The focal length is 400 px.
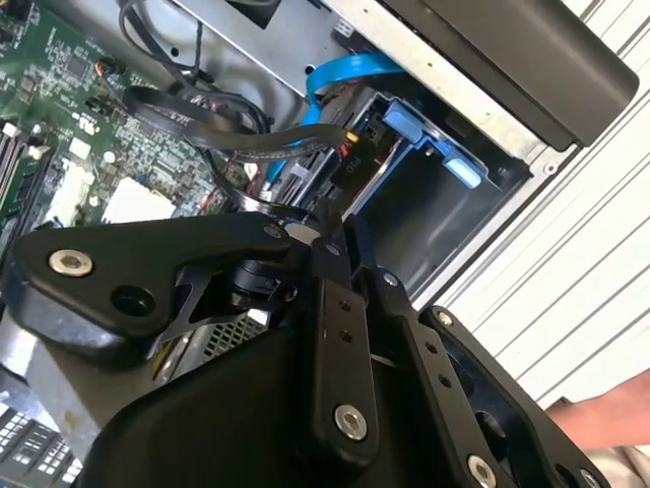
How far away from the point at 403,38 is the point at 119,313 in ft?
0.405

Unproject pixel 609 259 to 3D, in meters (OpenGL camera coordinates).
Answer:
(0.249, -0.015, -0.346)

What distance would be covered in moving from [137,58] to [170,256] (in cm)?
26.6

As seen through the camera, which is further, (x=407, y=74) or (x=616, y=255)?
(x=616, y=255)

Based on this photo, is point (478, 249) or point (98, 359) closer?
point (98, 359)

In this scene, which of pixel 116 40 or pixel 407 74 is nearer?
pixel 407 74

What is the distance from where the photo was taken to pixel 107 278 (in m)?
0.072

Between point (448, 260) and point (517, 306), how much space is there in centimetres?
22.9

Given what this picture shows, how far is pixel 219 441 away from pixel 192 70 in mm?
276

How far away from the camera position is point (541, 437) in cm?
8.4

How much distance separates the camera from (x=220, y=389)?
0.227 ft

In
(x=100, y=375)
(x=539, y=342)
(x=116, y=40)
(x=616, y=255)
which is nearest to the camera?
(x=100, y=375)

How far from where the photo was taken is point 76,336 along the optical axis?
0.065 m

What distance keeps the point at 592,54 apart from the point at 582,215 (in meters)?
0.228

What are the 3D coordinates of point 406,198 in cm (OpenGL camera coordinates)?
(5.4, 2.8, -26.4)

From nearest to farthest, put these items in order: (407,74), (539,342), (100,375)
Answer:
1. (100,375)
2. (407,74)
3. (539,342)

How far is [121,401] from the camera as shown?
0.065 meters

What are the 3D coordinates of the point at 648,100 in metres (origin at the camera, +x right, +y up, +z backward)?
(0.239, 0.104, -0.292)

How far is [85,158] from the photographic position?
30.8 cm

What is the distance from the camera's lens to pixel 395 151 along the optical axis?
180mm

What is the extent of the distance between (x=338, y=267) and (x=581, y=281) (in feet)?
1.087

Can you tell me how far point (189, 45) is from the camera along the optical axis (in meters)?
0.285

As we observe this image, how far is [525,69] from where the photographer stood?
139mm
